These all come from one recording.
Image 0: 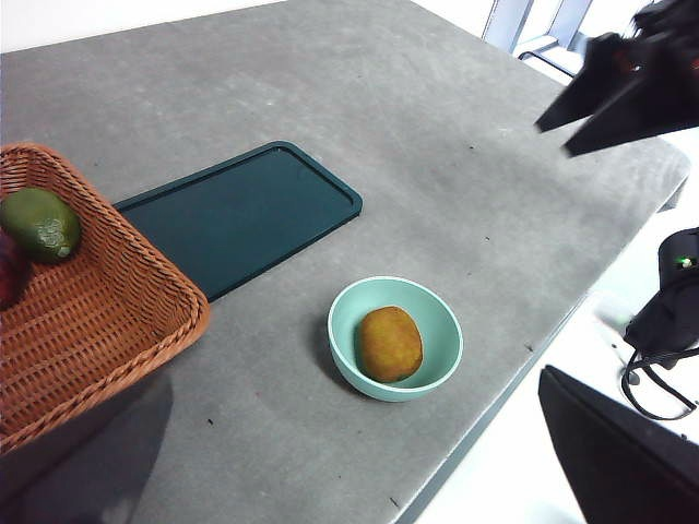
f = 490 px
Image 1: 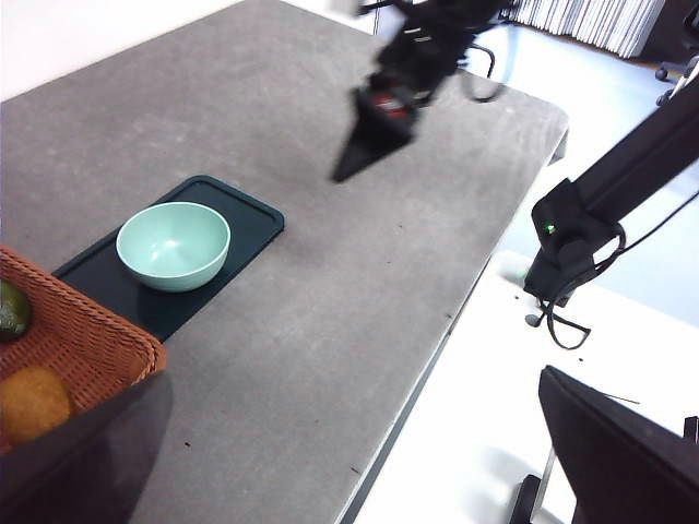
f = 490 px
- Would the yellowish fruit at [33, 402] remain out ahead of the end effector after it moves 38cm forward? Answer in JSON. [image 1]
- {"value": false}
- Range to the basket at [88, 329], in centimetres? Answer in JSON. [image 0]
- {"value_cm": 42.5}
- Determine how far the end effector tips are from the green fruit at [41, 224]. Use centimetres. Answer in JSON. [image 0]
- {"value_cm": 41.1}
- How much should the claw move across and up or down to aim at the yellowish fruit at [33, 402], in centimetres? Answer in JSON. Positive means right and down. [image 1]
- {"right_cm": -27.2, "down_cm": 18.5}
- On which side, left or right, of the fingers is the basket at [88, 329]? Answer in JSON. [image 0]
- {"value": "left"}
